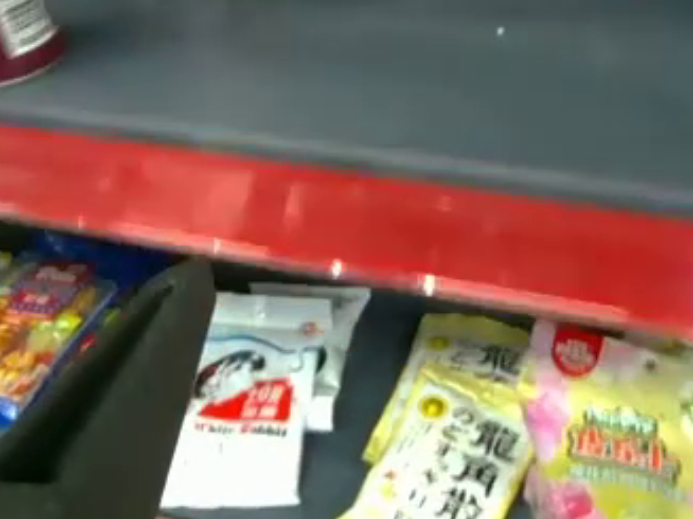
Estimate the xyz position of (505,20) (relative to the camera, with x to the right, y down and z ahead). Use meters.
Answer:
(0.081, -0.121, 0.354)

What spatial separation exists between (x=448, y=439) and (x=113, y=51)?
16.35 inches

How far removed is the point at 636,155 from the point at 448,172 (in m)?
0.07

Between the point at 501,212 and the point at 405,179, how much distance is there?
0.04 metres

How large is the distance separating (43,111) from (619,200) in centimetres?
24.1

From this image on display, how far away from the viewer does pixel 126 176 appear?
11.79 inches

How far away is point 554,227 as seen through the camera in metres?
0.24

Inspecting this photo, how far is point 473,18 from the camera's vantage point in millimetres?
360

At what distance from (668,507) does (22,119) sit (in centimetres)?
46.1

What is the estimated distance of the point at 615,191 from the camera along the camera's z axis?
234 millimetres

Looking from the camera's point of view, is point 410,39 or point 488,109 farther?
point 410,39

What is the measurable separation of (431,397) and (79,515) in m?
0.58

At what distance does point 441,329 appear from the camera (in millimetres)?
715

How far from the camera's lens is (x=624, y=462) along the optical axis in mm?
471

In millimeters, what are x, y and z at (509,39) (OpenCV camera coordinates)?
(79, -105, 335)

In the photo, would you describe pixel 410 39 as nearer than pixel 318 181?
No

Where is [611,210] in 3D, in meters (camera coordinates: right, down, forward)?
(0.091, -0.017, 0.233)

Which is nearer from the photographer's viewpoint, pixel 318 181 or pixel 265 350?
pixel 318 181

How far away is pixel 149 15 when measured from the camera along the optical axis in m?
0.40

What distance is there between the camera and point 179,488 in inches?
25.02

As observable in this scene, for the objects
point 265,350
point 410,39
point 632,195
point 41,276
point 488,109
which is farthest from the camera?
point 41,276

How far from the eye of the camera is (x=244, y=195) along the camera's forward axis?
0.28 m

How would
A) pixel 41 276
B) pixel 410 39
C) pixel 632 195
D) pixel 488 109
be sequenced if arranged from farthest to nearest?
1. pixel 41 276
2. pixel 410 39
3. pixel 488 109
4. pixel 632 195
